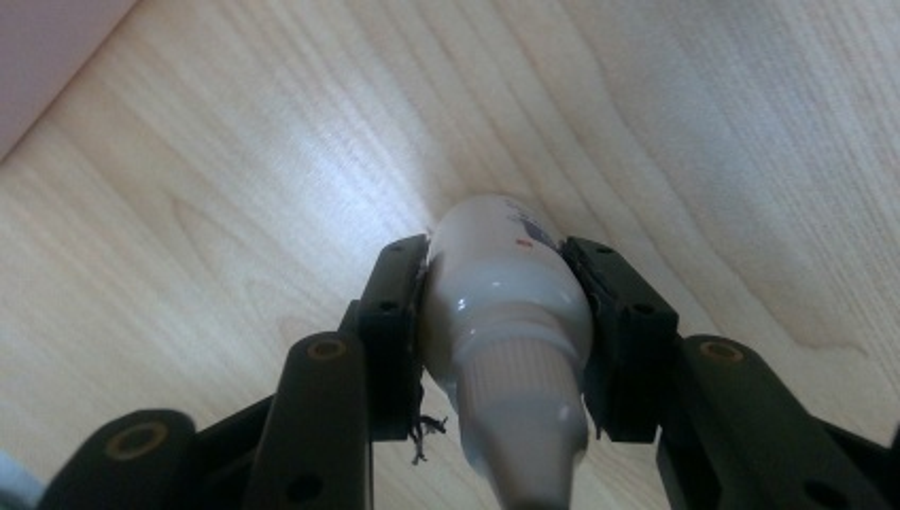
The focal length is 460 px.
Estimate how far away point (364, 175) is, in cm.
12.5
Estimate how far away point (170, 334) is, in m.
0.147
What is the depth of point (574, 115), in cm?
11.6
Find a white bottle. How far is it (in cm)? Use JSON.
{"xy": [504, 334], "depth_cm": 7.1}
